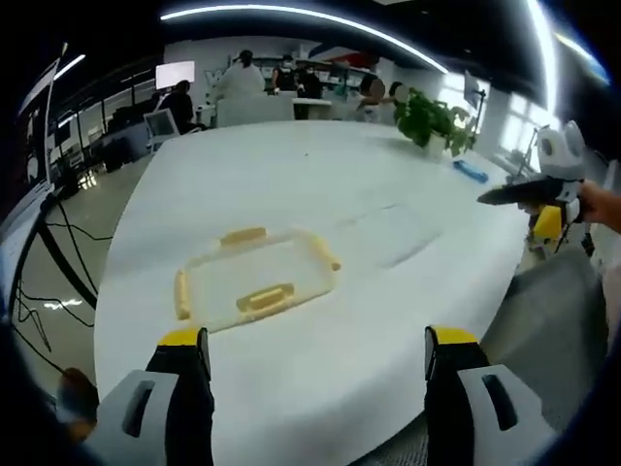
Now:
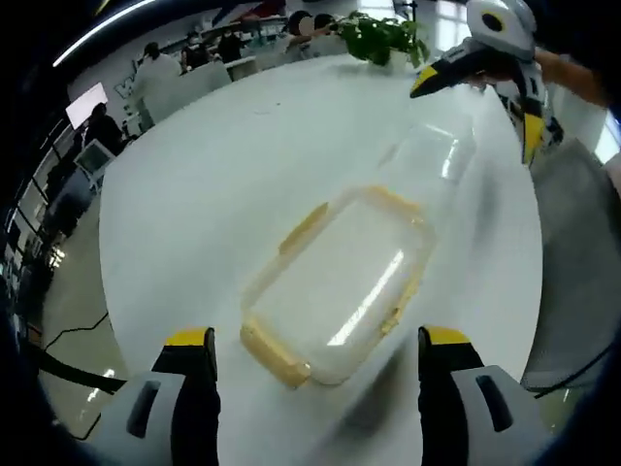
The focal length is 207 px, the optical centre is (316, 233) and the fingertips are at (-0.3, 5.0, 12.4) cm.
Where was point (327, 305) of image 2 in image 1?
[228, 289]
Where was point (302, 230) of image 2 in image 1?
[239, 237]
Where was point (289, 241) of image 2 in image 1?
[229, 240]
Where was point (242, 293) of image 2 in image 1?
[191, 259]
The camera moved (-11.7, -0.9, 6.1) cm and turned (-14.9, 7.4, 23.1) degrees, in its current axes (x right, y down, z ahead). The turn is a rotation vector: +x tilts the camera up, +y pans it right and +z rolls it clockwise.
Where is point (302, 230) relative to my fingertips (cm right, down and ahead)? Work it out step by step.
Same point in image 1: (239, 237)
Lens distortion: small
With the camera's turn undone = (239, 237) rotated by (14.9, -7.4, -23.1) degrees = (204, 220)
Disparity in x = 204 - 302 = -98 px
Pixels from centre = 204 - 316 = -112 px
Depth = (focal length * move right - pixels from centre * move ahead) / disparity = (207 * (-11.7) - (-112) * 6.1) / (-98) = (-2421.9 - (-683.2)) / (-98) = -1738.7 / (-98) = 17.7 cm
Right of the camera = (x - centre x) * depth / focal length = (302 - 316) * 17.7 / 207 = -1.2 cm
Down from the camera = (y - centre y) * depth / focal length = (230 - 233) * 17.7 / 207 = -0.3 cm
From the fingertips = (right, down, depth) - fingertips = (-1.2, -0.3, 17.7) - (-0.3, 5.0, 12.4) = (-0.9, -5.3, 5.3) cm
Between the fingers? no
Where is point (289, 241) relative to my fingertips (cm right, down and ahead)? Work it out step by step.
Same point in image 1: (229, 240)
Lens distortion: too large to triangulate
Depth by eye: about 16.1 cm
Right of the camera = (x - centre x) * depth / focal length = (289 - 316) * 16.1 / 207 = -2.1 cm
Down from the camera = (y - centre y) * depth / focal length = (241 - 233) * 16.1 / 207 = 0.6 cm
From the fingertips = (right, down, depth) - fingertips = (-2.1, 0.6, 16.1) - (-0.3, 5.0, 12.4) = (-1.8, -4.4, 3.7) cm
Between the fingers? no
